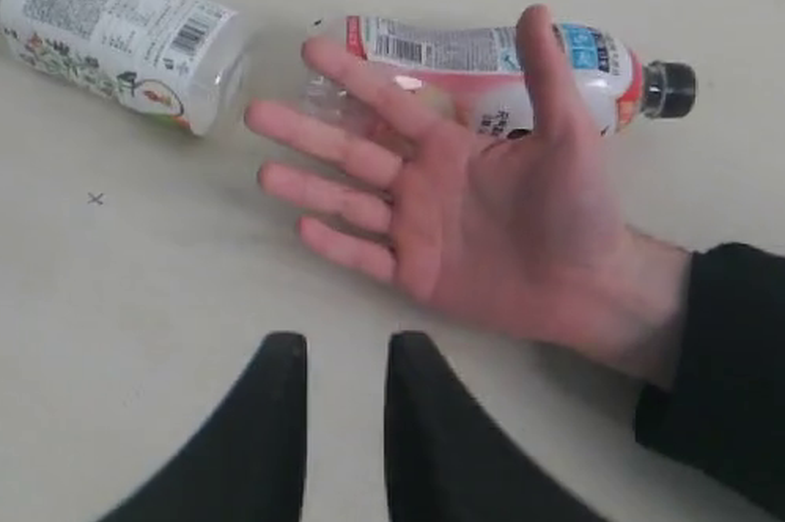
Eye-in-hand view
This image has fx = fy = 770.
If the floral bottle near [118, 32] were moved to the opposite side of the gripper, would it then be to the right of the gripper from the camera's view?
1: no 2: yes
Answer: 2: yes
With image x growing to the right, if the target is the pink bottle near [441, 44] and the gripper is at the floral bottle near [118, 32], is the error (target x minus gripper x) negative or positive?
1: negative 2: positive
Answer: 2: positive
